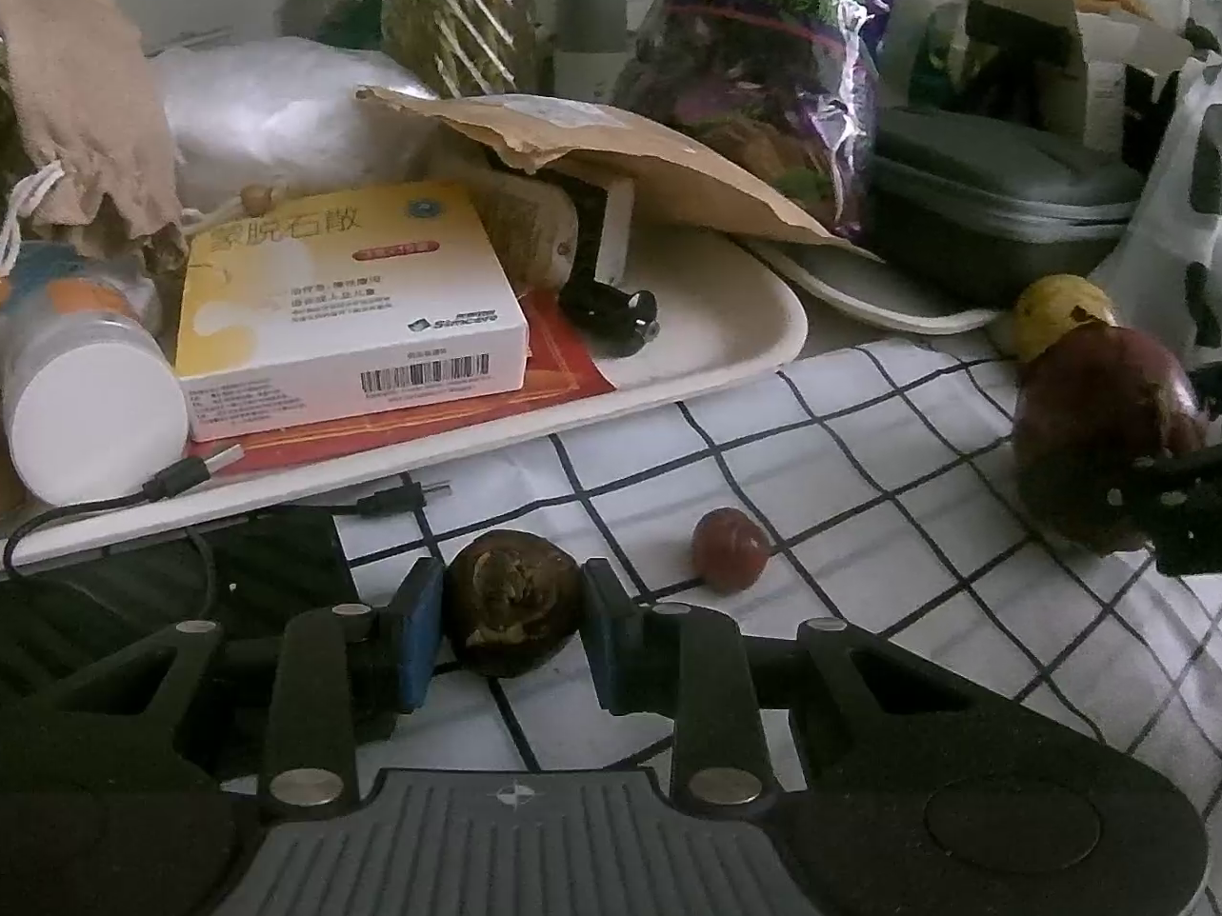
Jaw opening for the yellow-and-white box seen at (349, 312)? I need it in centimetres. 10.7
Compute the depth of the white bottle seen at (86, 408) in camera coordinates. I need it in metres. 0.162
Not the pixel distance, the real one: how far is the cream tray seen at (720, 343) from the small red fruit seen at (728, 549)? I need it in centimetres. 10.5
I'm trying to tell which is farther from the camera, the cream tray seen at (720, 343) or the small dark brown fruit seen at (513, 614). cream tray
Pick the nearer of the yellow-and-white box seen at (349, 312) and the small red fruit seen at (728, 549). small red fruit
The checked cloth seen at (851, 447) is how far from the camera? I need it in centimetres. 22.2
